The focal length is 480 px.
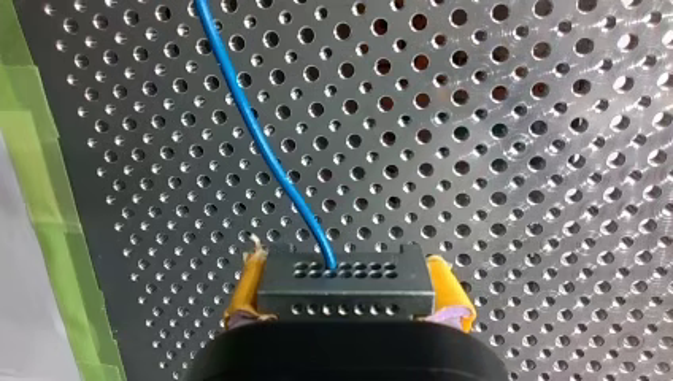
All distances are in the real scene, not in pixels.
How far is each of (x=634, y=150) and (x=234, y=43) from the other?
22.5 cm

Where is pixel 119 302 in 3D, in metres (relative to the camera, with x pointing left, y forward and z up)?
(0.164, 0.361, -0.074)

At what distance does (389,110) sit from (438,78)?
0.031 m

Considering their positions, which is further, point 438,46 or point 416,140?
point 416,140

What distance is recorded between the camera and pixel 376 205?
0.961 feet

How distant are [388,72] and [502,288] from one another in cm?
15.2

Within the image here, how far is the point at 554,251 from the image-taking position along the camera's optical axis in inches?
11.22

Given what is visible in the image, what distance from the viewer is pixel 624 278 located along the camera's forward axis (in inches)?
11.17

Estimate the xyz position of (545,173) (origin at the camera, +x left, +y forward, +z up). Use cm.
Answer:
(-11.5, 26.8, 1.7)

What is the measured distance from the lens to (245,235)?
321 mm

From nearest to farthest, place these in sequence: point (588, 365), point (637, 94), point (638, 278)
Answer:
1. point (637, 94)
2. point (638, 278)
3. point (588, 365)

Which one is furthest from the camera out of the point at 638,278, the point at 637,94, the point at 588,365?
the point at 588,365

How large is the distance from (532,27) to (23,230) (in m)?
0.365

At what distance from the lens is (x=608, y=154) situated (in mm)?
258

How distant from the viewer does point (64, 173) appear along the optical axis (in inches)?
12.74

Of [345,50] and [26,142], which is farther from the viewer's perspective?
[26,142]

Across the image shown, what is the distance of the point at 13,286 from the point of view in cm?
38.1

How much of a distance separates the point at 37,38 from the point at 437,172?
0.253 m

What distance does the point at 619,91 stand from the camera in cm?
24.5

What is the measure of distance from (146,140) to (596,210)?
0.273m

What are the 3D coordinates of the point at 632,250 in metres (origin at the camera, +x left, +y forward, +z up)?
(-0.169, 0.276, -0.027)

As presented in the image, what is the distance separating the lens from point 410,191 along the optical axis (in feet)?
0.941

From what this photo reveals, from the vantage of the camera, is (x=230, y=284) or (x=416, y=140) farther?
(x=230, y=284)
